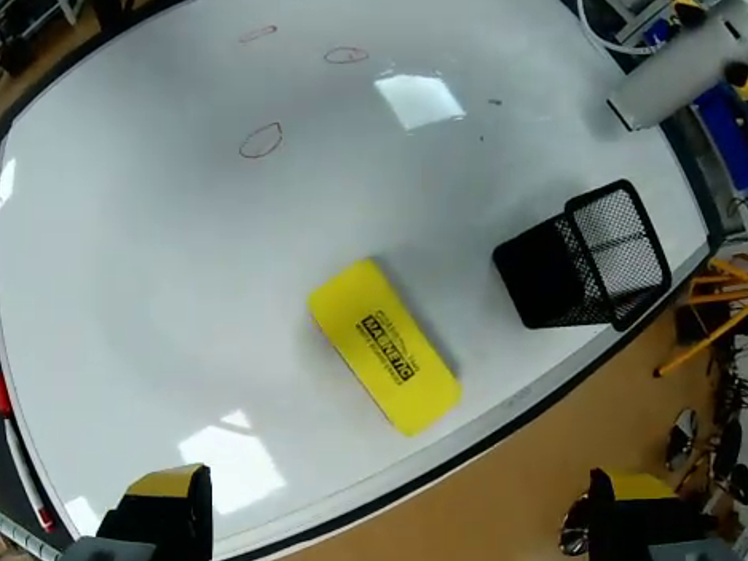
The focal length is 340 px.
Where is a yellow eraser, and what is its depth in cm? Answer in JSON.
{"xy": [358, 311], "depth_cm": 20.1}
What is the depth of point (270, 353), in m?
0.212
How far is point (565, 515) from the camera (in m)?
1.143
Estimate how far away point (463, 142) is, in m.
0.251
